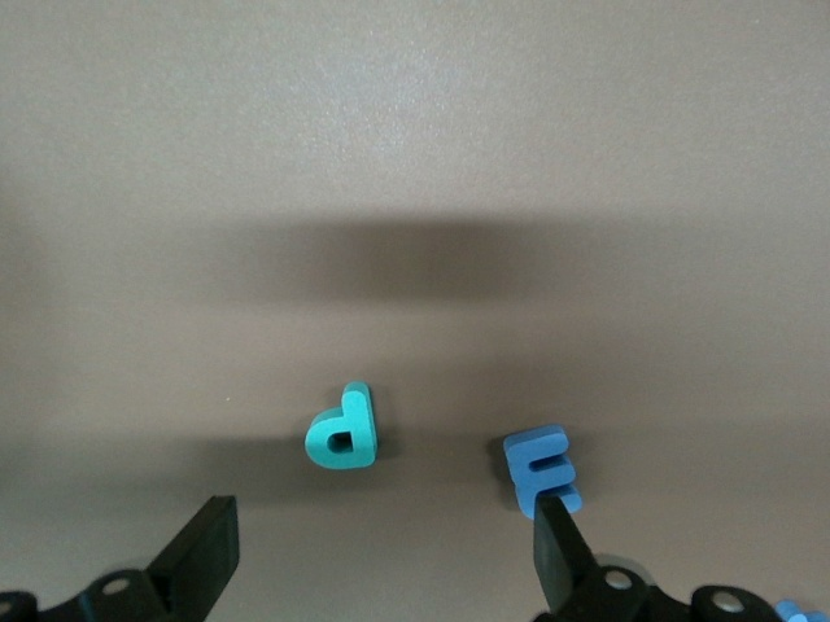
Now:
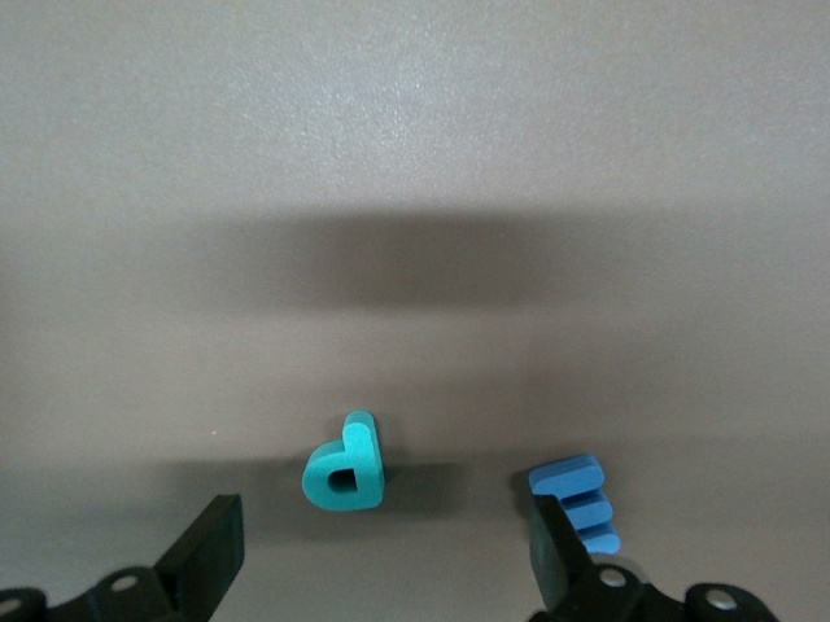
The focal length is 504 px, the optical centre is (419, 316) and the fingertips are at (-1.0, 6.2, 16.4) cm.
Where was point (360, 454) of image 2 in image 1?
[356, 419]
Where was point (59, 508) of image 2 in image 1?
[82, 476]
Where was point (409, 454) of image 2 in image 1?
[399, 419]
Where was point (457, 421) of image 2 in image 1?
[442, 392]
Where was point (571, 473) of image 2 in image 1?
[539, 439]
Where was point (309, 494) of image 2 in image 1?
[310, 453]
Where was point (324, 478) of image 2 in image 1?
[324, 440]
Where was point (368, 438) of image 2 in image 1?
[364, 405]
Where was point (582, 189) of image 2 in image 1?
[553, 194]
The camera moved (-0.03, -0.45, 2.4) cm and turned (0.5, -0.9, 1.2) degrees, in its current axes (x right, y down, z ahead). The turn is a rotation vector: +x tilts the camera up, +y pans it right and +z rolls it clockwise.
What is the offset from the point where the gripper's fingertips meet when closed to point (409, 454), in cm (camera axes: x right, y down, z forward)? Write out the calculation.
Match in image 1: (399, 419)
Lens distortion: small
Without the rotation = (399, 419) rotated by (-0.5, 0.9, -1.2) degrees = (409, 424)
Parallax in y = 424 − 454 = -30 px
Pixels from centre = 424 − 316 = 108 px
Depth = (focal length × move down − pixels from centre × move ahead) / parallax = (504 × (-0.45) − 108 × 2.4) / (-30) = (-226.8 − 259.2) / (-30) = -486 / (-30) = 16.2 cm
Right of the camera = (x − centre x) × depth / focal length = (409 − 419) × 16.2 / 504 = -0.3 cm
Down from the camera = (y − centre y) × depth / focal length = (454 − 316) × 16.2 / 504 = 4.4 cm
Offset = (right, down, depth) − fingertips = (-0.3, 4.4, 16.2) − (-1.0, 6.2, 16.4) = (0.7, -1.8, -0.2) cm
Would closing now pinch that exact spot? maybe
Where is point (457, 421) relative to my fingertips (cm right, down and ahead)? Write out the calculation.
Match in image 1: (442, 392)
Lens distortion: small
Without the rotation = (442, 392) rotated by (-0.5, 0.9, -1.2) degrees = (452, 396)
Parallax in y = 396 − 421 = -25 px
Pixels from centre = 396 − 316 = 80 px
Depth = (focal length × move down − pixels from centre × move ahead) / parallax = (504 × (-0.45) − 80 × 2.4) / (-25) = (-226.8 − 192) / (-25) = -418.8 / (-25) = 16.8 cm
Right of the camera = (x − centre x) × depth / focal length = (457 − 419) × 16.8 / 504 = 1.3 cm
Down from the camera = (y − centre y) × depth / focal length = (421 − 316) × 16.8 / 504 = 3.5 cm
Offset = (right, down, depth) − fingertips = (1.3, 3.5, 16.8) − (-1.0, 6.2, 16.4) = (2.3, -2.7, 0.4) cm
Would closing now pinch that exact spot? no
